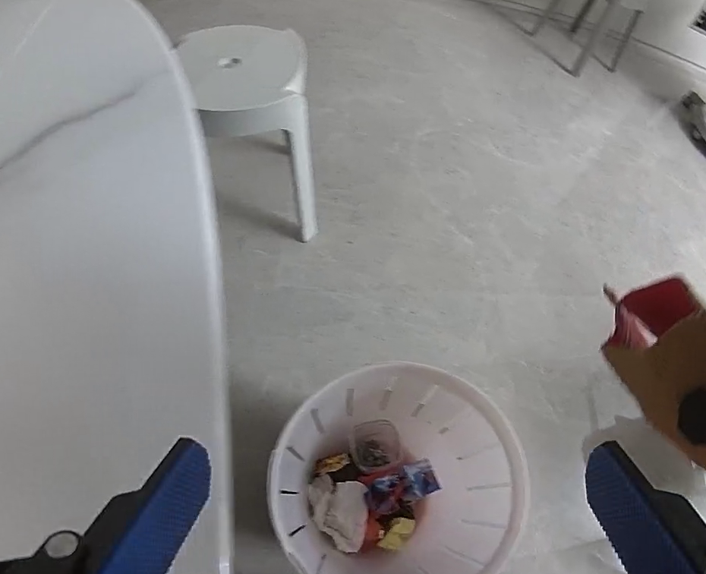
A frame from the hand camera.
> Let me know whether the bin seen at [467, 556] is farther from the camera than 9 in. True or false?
true
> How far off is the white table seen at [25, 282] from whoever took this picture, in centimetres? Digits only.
21.6
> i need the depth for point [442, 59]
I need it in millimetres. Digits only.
1498
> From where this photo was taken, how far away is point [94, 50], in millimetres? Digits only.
305
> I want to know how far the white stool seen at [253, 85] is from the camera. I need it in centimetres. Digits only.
73.6
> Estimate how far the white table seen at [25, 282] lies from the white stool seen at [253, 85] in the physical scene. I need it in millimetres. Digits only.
620
